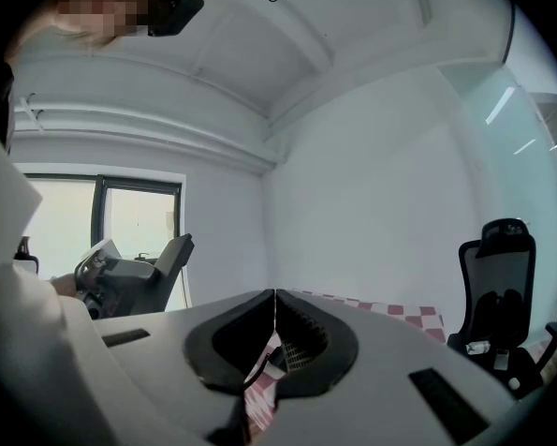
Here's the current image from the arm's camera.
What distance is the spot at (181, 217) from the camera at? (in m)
1.34 metres.
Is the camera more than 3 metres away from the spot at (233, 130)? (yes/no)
no
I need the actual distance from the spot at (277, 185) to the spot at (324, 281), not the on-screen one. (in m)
Just about 1.25 metres.
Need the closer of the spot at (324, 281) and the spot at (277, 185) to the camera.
the spot at (324, 281)
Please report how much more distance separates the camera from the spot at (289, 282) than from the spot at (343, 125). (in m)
About 0.51 metres.
